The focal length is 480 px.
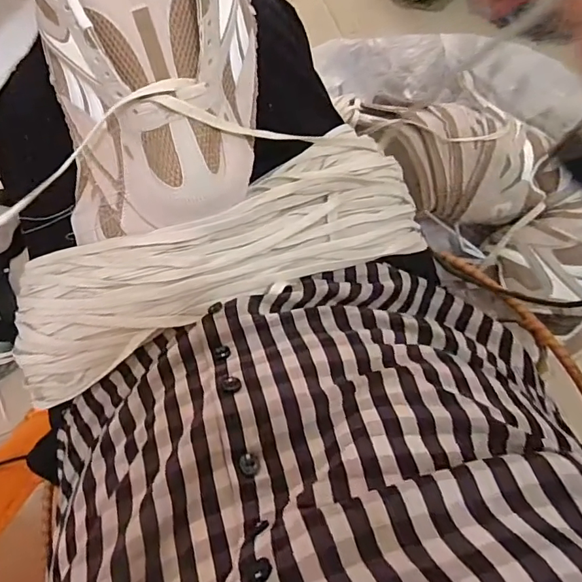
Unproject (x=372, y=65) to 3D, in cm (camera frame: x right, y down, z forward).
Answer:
(13.5, -38.8, 79.4)

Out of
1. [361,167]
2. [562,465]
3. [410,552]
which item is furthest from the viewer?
[361,167]

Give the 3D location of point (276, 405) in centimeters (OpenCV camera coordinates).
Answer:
(-1.1, 6.1, 29.1)

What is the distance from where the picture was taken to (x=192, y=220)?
328 millimetres

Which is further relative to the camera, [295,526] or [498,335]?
[498,335]

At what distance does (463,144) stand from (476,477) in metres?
0.45

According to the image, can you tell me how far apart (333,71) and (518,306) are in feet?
1.82

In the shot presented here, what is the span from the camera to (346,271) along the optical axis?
39.8cm

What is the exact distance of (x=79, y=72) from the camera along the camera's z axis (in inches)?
11.75

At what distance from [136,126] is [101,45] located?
58 mm

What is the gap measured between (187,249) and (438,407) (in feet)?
0.60

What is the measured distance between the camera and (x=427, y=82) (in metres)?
0.78

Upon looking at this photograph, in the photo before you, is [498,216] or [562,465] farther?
[498,216]

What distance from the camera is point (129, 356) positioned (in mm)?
368

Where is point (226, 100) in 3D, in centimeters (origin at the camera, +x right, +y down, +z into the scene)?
(-4.7, -14.0, 32.9)

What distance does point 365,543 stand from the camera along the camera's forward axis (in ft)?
0.75

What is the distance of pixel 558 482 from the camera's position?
25.1 centimetres

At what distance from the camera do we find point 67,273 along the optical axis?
1.178 ft

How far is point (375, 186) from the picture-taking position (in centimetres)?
41.4

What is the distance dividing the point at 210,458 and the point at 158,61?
0.24 meters

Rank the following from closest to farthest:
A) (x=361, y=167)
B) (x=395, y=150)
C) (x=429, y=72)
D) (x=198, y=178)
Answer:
(x=198, y=178) < (x=361, y=167) < (x=395, y=150) < (x=429, y=72)

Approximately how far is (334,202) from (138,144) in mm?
163

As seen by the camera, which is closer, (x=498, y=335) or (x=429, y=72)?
(x=498, y=335)
